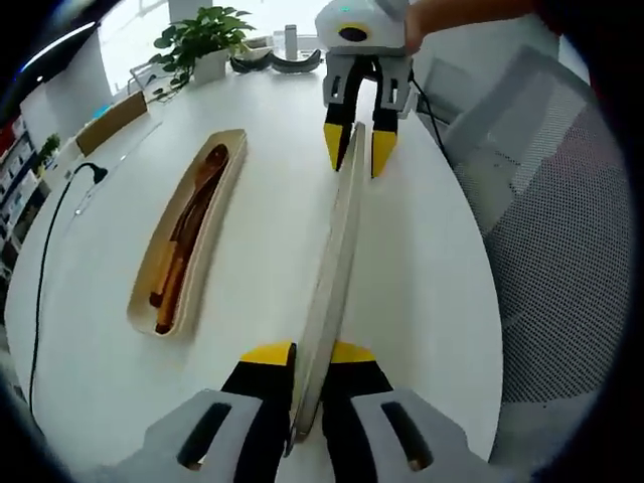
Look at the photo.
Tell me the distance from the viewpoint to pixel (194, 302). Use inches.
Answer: Pixel (194, 302) appears at a camera distance of 5.0 inches.
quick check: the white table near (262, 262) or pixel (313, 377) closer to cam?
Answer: Comparing the white table near (262, 262) and pixel (313, 377), the smaller distance from the camera belongs to pixel (313, 377).
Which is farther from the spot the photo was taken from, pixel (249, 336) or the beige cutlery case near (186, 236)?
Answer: Of the pair pixel (249, 336) and the beige cutlery case near (186, 236), the one farther out is the beige cutlery case near (186, 236).
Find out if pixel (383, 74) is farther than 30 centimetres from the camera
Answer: nope
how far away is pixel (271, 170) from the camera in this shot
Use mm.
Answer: The distance from the camera to pixel (271, 170) is 211 millimetres.
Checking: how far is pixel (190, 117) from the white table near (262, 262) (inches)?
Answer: From pixel (190, 117) to the white table near (262, 262) it is 15.9 inches.
